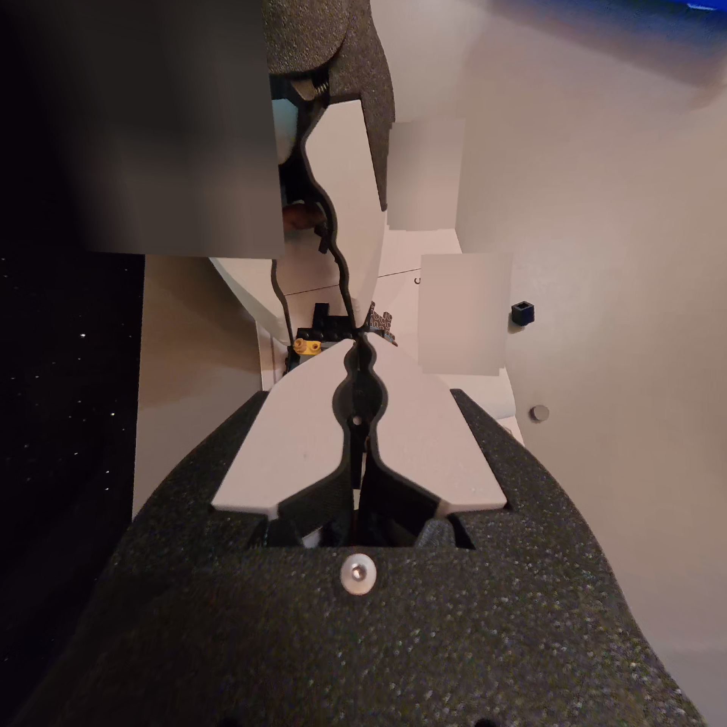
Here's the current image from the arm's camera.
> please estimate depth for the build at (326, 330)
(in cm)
16.9 cm
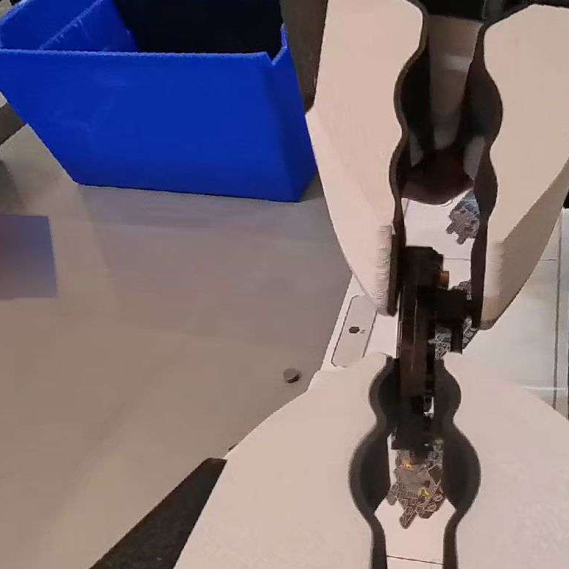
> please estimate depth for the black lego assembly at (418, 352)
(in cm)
13.0 cm
